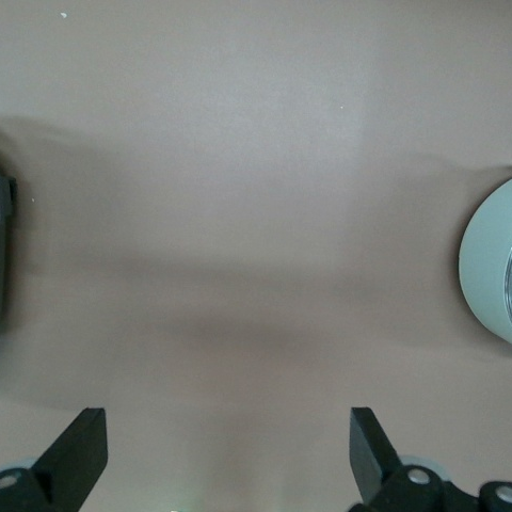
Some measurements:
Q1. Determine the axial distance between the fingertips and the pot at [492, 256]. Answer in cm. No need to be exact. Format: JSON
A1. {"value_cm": 32}

